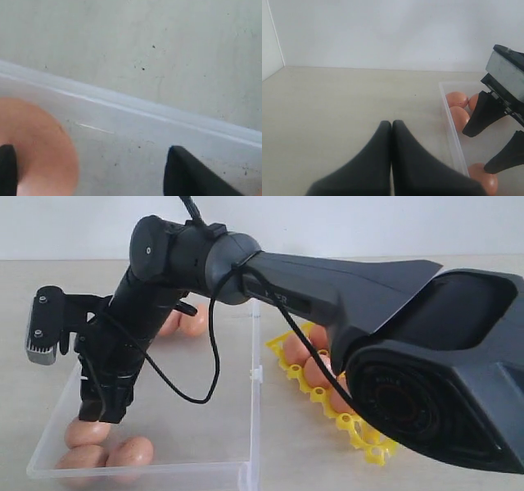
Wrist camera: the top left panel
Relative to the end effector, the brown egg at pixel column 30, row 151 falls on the left.
